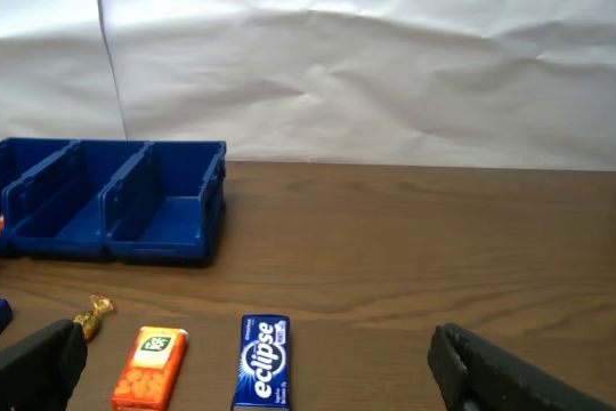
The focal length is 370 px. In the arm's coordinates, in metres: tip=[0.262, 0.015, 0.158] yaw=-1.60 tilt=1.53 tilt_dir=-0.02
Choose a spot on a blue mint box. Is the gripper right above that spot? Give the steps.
Blue mint box: at (264, 377)
Spot straight below the gripper: below the picture
Error right in the picture ≈ -0.002 m
Error up in the picture ≈ 0.089 m
Picture right, in the arm's axes = (cos(yaw), sin(yaw)) = (cos(-1.60), sin(-1.60)) = (-0.029, -1.000)
Picture up, in the arm's axes = (-sin(yaw), cos(yaw)) = (1.000, -0.029)
Move = error right × picture right + error up × picture up = -0.002 × (-0.029, -1.000) + 0.089 × (1.000, -0.029) = (0.089, -0.001) m
Target = tip + move = (0.262, 0.015) + (0.089, -0.001) = (0.351, 0.014) m
Distance to move = √(0.089² + (-0.001)²) = 0.089 m
Lined up (within 0.02 m)? 0.089 ≥ 0.02, so no
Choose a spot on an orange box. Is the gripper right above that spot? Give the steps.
Orange box: at (144, 387)
Spot straight below the gripper: below the picture
Error right in the picture ≈ -0.084 m
Error up in the picture ≈ 0.085 m
Picture right, in the arm's axes = (cos(yaw), sin(yaw)) = (cos(-1.60), sin(-1.60)) = (-0.029, -1.000)
Picture up, in the arm's axes = (-sin(yaw), cos(yaw)) = (1.000, -0.029)
Move = error right × picture right + error up × picture up = -0.084 × (-0.029, -1.000) + 0.085 × (1.000, -0.029) = (0.087, 0.082) m
Target = tip + move = (0.262, 0.015) + (0.087, 0.082) = (0.349, 0.097) m
Distance to move = √(0.087² + 0.082²) = 0.120 m
Lined up (within 0.02 m)? 0.120 ≥ 0.02, so no
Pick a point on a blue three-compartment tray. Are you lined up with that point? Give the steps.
Blue three-compartment tray: at (71, 192)
Spot straight below the gripper: below the picture
Error right in the picture ≈ -0.246 m
Error up in the picture ≈ 0.335 m
Picture right, in the arm's axes = (cos(yaw), sin(yaw)) = (cos(-1.60), sin(-1.60)) = (-0.029, -1.000)
Picture up, in the arm's axes = (-sin(yaw), cos(yaw)) = (1.000, -0.029)
Move = error right × picture right + error up × picture up = -0.246 × (-0.029, -1.000) + 0.335 × (1.000, -0.029) = (0.342, 0.236) m
Target = tip + move = (0.262, 0.015) + (0.342, 0.236) = (0.604, 0.251) m
Distance to move = √(0.342² + 0.236²) = 0.416 m
Lined up (within 0.02 m)? 0.416 ≥ 0.02, so no
